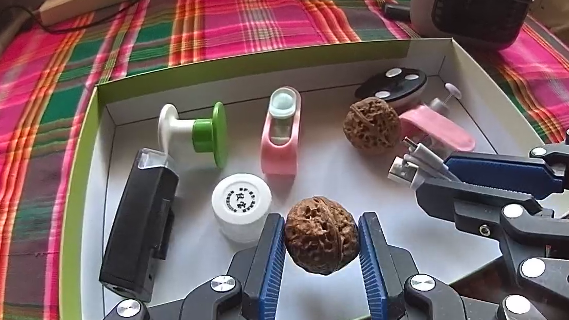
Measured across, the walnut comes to 27 mm.
